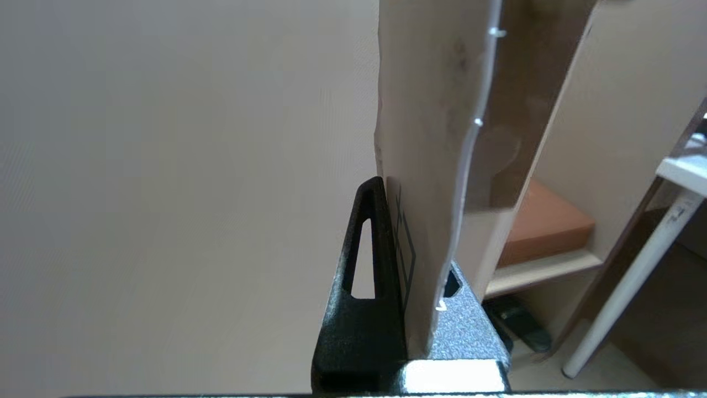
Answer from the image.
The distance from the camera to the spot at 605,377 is 1.07m.
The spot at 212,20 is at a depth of 0.16m.
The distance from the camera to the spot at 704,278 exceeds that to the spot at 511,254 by 0.67m.
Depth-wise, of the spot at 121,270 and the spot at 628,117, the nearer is the spot at 121,270.
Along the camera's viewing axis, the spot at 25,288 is 0.20m out.
